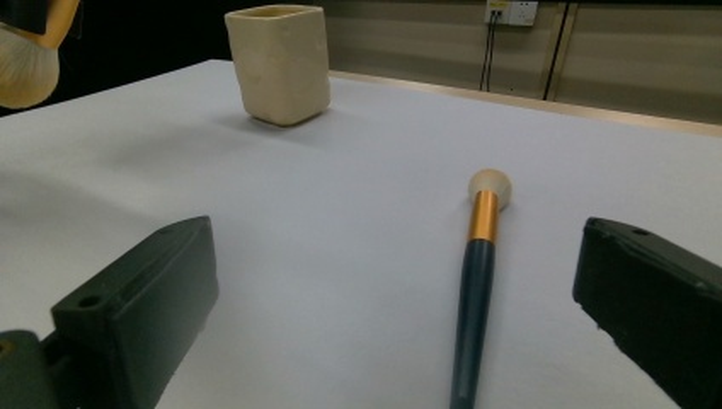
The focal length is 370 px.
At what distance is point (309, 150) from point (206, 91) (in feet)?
0.87

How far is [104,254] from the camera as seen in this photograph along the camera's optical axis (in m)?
0.24

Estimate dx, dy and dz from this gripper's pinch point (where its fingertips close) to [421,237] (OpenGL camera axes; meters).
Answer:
(0.031, -0.015, -0.127)

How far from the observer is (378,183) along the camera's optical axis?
0.975 feet

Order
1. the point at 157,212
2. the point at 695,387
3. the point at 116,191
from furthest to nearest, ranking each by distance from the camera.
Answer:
the point at 116,191 > the point at 157,212 > the point at 695,387

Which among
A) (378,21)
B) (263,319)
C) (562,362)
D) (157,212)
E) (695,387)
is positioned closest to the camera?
(695,387)

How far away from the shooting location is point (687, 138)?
0.34 m

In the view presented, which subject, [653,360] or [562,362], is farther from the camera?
[562,362]

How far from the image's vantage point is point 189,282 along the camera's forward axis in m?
0.07

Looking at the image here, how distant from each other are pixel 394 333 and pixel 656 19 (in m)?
1.45

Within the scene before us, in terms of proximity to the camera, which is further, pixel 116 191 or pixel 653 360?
pixel 116 191

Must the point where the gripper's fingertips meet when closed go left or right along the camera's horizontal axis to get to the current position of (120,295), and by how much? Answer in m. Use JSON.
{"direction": "left", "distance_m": 0.047}

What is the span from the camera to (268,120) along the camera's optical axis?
15.90 inches

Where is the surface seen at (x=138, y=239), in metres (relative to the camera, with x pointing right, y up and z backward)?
(-0.151, -0.024, -0.250)

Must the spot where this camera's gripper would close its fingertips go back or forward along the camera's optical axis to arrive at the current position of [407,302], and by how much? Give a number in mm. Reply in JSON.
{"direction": "forward", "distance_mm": 84}

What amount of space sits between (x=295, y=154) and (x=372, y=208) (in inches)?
4.55

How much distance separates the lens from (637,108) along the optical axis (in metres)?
1.28

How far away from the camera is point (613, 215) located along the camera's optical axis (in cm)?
25.1

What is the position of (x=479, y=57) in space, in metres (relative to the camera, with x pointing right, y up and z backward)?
(0.460, 0.568, -1.426)

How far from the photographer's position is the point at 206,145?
37.1cm

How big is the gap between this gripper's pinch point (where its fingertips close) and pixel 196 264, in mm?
56

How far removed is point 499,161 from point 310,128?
19.5 centimetres

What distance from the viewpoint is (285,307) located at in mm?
197

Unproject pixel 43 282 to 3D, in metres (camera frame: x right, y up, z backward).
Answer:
(-0.190, -0.047, -0.220)

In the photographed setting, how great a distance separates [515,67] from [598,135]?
117.9 cm

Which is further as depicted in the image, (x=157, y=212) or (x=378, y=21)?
(x=378, y=21)
